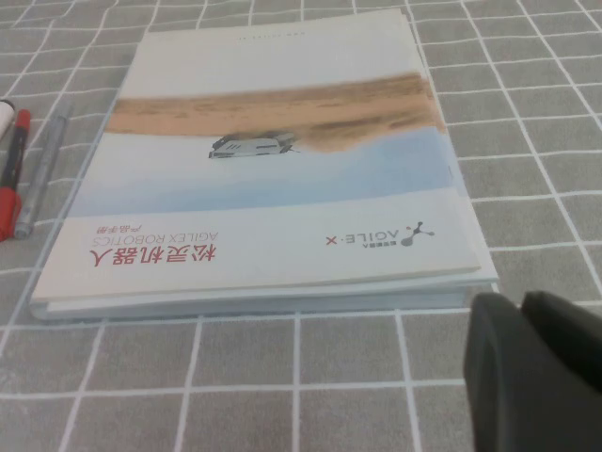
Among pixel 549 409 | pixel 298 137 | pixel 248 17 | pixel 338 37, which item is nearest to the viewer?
pixel 549 409

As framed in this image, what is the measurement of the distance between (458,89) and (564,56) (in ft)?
0.310

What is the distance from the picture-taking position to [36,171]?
1.230 ft

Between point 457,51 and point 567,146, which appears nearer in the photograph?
point 567,146

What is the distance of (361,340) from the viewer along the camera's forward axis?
0.263 m

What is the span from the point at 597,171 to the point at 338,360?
0.200 metres

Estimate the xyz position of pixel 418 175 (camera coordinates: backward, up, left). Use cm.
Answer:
(-31.4, 3.1, -6.9)

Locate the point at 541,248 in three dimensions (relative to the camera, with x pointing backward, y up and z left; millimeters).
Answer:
(-296, -8, -128)

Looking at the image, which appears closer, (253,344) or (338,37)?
(253,344)

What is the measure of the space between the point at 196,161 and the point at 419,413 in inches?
7.72

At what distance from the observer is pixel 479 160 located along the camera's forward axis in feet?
1.156

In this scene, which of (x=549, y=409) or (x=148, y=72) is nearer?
(x=549, y=409)

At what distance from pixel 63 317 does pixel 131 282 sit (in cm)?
3.7

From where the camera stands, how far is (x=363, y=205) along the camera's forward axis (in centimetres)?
30.2

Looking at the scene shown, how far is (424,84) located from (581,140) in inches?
4.10

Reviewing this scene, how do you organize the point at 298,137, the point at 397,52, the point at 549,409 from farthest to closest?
the point at 397,52
the point at 298,137
the point at 549,409

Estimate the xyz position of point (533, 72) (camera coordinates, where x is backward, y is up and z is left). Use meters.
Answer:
(-0.423, 0.118, -0.177)

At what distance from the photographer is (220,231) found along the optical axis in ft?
0.981

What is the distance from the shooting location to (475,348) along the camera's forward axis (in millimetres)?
116

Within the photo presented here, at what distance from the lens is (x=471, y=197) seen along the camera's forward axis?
32.9 cm

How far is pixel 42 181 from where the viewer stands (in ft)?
1.204

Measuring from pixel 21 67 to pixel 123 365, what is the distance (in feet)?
1.157

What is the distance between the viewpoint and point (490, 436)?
0.105 meters
